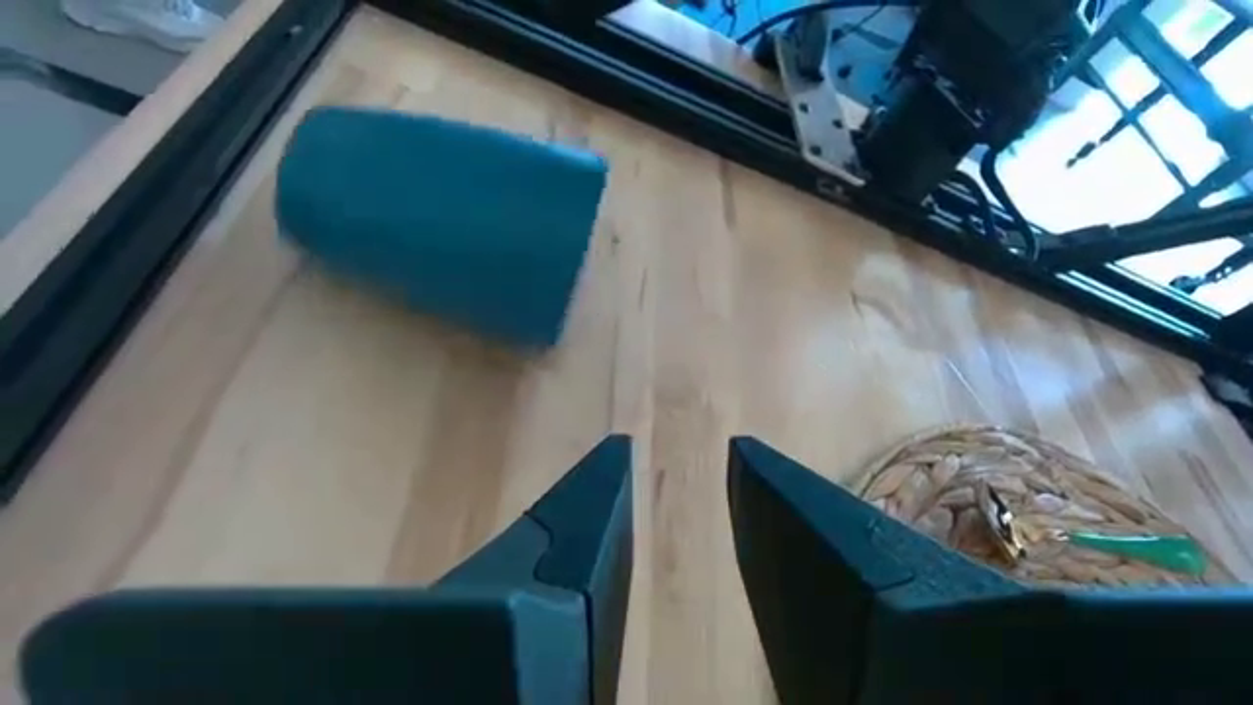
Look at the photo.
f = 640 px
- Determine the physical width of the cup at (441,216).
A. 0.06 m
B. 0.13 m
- A
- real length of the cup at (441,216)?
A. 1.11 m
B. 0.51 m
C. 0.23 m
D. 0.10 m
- D
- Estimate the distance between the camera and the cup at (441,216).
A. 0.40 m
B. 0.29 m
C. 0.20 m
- C
